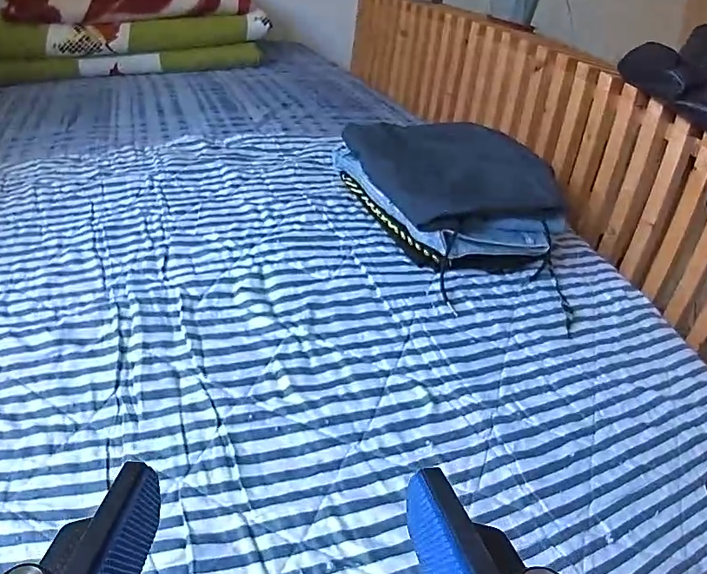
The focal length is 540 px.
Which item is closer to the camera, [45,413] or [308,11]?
[45,413]

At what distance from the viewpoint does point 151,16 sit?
1256 millimetres

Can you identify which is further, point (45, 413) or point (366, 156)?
point (366, 156)

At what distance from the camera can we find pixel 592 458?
0.438m

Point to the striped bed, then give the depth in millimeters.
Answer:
(194,349), 465 millimeters

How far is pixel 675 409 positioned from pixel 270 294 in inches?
18.47

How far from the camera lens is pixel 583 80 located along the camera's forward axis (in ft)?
2.507

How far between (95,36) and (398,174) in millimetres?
1066

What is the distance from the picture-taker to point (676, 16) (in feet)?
8.105

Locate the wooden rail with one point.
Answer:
(627,149)

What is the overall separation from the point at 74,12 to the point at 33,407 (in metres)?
1.248

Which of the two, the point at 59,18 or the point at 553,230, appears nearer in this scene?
the point at 553,230

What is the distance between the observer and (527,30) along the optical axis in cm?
106.6

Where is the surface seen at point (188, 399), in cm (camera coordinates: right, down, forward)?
(-13.4, 9.2, 41.7)

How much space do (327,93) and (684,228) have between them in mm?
941

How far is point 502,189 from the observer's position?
26.19 inches

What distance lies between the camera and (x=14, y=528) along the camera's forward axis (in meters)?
0.290

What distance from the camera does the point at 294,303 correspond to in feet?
1.784

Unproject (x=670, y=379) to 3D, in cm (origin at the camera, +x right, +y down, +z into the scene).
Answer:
(38.4, 10.0, 55.3)
